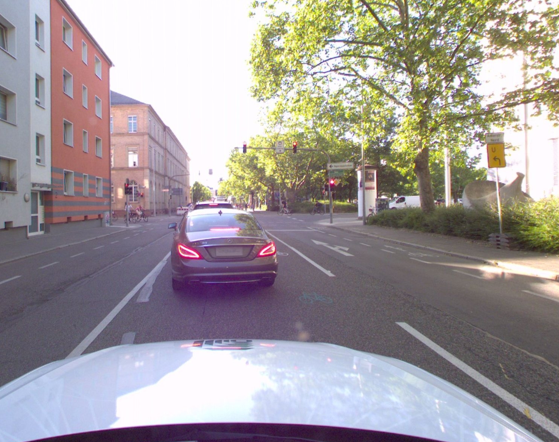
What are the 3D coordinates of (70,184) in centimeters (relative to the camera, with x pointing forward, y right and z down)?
(1903, -1196, -202)

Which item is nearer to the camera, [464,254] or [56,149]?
[464,254]

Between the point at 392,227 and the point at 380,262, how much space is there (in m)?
10.9

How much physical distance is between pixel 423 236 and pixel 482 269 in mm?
6762

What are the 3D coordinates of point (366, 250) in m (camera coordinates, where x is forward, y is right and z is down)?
(12.59, 2.65, 0.89)

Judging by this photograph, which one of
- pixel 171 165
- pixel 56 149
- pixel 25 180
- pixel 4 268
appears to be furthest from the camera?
pixel 171 165

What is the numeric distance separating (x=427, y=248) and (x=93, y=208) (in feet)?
63.4

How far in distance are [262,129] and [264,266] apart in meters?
43.0

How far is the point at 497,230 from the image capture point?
13.1 meters

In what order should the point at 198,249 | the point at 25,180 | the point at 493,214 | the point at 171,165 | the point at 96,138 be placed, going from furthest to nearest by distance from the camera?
1. the point at 171,165
2. the point at 96,138
3. the point at 25,180
4. the point at 493,214
5. the point at 198,249

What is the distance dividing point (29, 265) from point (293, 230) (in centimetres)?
1431

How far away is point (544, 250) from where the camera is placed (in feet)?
37.4

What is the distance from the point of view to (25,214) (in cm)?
1405

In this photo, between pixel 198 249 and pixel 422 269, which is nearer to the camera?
pixel 198 249

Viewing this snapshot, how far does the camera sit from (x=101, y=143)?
78.1ft

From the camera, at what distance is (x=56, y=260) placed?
979cm

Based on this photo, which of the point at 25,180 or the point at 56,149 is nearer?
the point at 25,180

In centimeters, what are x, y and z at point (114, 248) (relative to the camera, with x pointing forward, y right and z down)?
(1247, -605, 100)

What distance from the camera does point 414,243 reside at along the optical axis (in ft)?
46.5

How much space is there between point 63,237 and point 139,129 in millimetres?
29254

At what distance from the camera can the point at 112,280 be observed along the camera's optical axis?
7235mm

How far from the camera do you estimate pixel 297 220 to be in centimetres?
3199

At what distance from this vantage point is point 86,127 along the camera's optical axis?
20866mm
